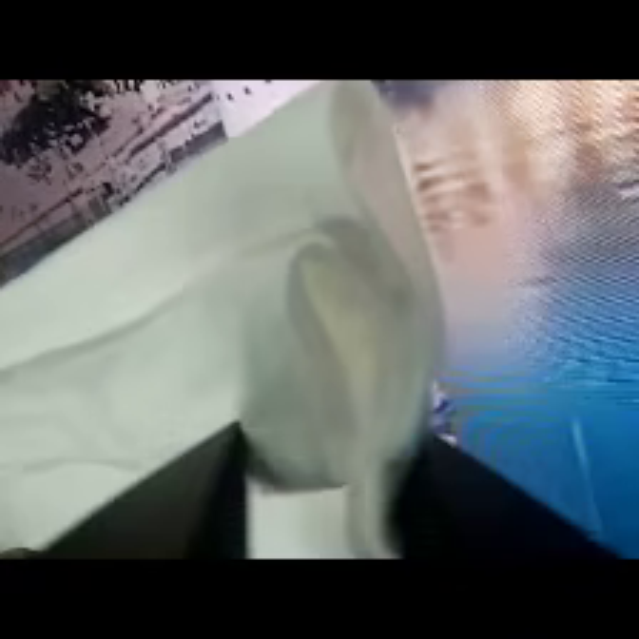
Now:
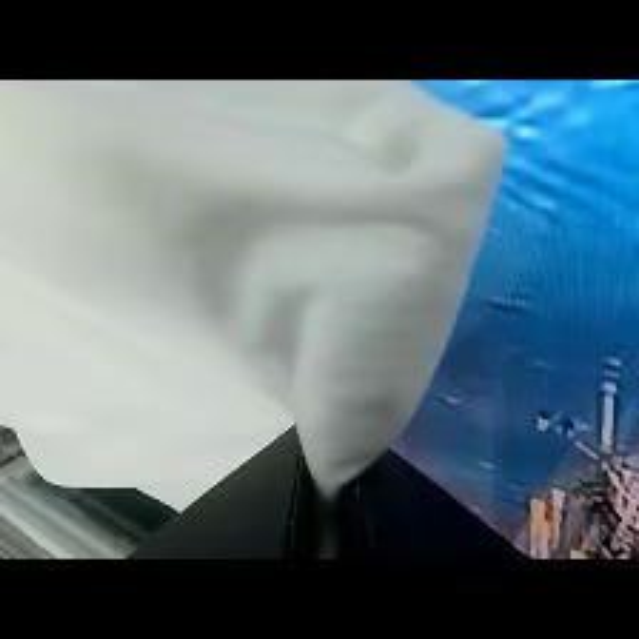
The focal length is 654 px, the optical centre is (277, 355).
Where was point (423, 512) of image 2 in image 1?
on the gripper
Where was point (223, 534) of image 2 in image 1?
on the gripper
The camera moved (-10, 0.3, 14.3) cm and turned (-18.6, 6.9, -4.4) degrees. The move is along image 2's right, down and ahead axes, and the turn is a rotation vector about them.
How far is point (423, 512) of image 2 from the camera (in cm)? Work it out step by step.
In image 1: it moves with the camera, so can't triangulate
Depth ≈ 11.8 cm
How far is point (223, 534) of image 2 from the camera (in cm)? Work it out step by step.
In image 1: it moves with the camera, so can't triangulate
Depth ≈ 11.0 cm
